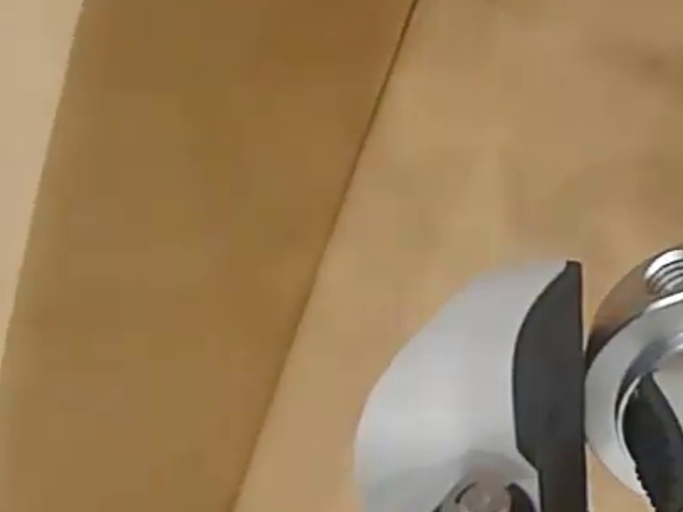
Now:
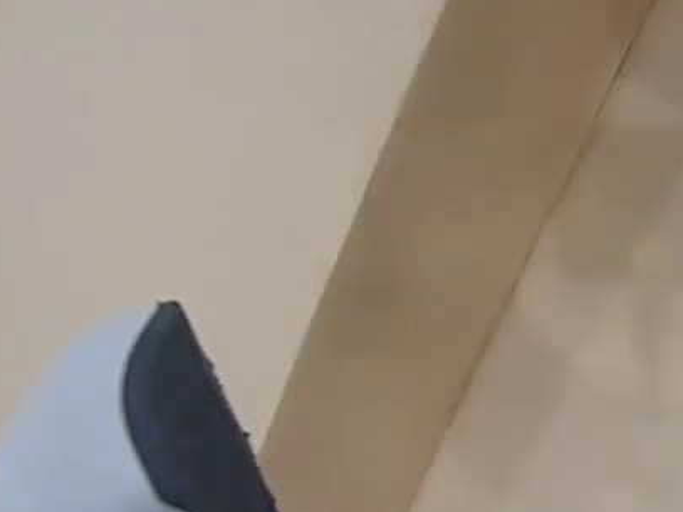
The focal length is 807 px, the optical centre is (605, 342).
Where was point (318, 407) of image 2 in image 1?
[68, 371]
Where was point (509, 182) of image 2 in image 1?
[293, 100]
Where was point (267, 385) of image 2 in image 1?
out of view
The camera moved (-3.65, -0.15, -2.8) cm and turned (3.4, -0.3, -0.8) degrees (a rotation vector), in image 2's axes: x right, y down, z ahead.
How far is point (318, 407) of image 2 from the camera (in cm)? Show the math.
Same point in image 1: (68, 371)
Lens distortion: too large to triangulate
Depth by eye: about 17.4 cm
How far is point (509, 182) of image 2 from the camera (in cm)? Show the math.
Same point in image 1: (293, 100)
Lens distortion: small
With the camera's turn undone = (293, 100) rotated by (-3.4, 0.3, 0.8) degrees = (306, 148)
Shift in x = 306 - 509 = -203 px
Pixels from centre = 306 - 605 = -299 px
Depth = (focal length * move right - pixels from centre * move ahead) / shift = (807 * (-3.65) - (-299) * (-2.8)) / (-203) = (-2945.55 - 837.2) / (-203) = -3782.75 / (-203) = 18.6 cm
